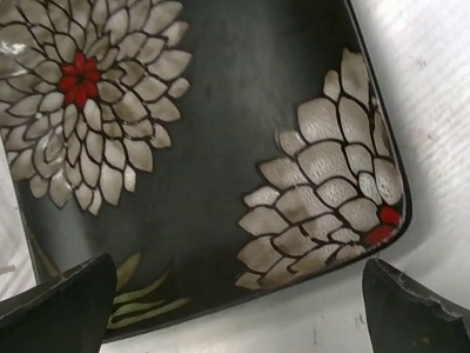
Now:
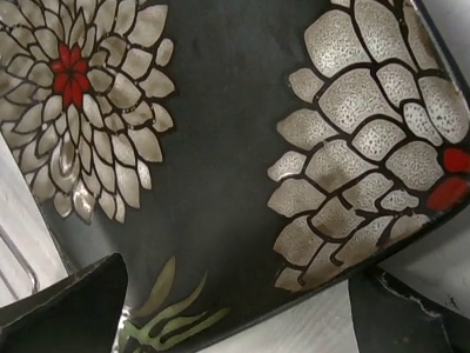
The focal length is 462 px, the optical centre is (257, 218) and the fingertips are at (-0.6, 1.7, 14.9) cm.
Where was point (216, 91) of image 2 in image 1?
[217, 128]
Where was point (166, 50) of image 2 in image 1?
[180, 86]
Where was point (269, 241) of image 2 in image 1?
[234, 251]
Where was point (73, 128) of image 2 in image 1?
[68, 124]
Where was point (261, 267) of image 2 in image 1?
[223, 269]
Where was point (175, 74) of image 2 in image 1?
[184, 107]
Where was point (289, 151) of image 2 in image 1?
[266, 186]
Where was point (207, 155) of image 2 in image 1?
[194, 175]
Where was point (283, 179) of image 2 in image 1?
[256, 206]
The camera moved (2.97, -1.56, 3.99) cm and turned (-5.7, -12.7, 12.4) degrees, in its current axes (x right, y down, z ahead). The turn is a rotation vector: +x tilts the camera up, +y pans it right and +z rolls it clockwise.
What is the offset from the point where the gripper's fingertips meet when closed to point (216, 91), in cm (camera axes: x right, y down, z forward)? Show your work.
In image 1: (217, 128)
Lens distortion: small
With the camera's turn undone = (217, 128) rotated by (5.7, 12.7, -12.4) degrees = (295, 79)
Shift in x = 295 - 216 = 79 px
Pixels from centre = 295 - 257 = 38 px
Depth = (focal length * move right - pixels from centre * move ahead) / shift = (462 * 2.97 - 38 * 3.99) / 79 = (1372.14 - 151.62) / 79 = 1220.52 / 79 = 15.4 cm
Right of the camera = (x - centre x) * depth / focal length = (216 - 257) * 15.4 / 462 = -1.4 cm
Down from the camera = (y - centre y) * depth / focal length = (91 - 218) * 15.4 / 462 = -4.2 cm
From the fingertips = (right, down, depth) - fingertips = (-1.4, -4.2, 15.4) - (-0.6, 1.7, 14.9) = (-0.8, -5.9, 0.5) cm
Would the fingertips close on that exact spot? no
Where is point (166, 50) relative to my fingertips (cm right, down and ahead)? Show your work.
In image 1: (180, 86)
Lens distortion: small
With the camera's turn undone = (180, 86) rotated by (5.7, 12.7, -12.4) degrees = (250, 47)
Shift in x = 250 - 166 = 84 px
Pixels from centre = 250 - 257 = -7 px
Depth = (focal length * move right - pixels from centre * move ahead) / shift = (462 * 2.97 - (-7) * 3.99) / 84 = (1372.14 - (-27.93)) / 84 = 1400.07 / 84 = 16.7 cm
Right of the camera = (x - centre x) * depth / focal length = (166 - 257) * 16.7 / 462 = -3.3 cm
Down from the camera = (y - centre y) * depth / focal length = (50 - 218) * 16.7 / 462 = -6.1 cm
From the fingertips = (right, down, depth) - fingertips = (-3.3, -6.1, 16.7) - (-0.6, 1.7, 14.9) = (-2.7, -7.8, 1.8) cm
Would the fingertips close on that exact spot? no
